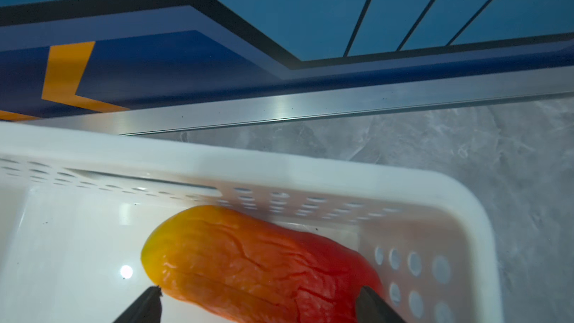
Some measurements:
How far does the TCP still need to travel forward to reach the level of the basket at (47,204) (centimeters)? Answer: 7.1cm
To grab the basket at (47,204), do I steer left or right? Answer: left
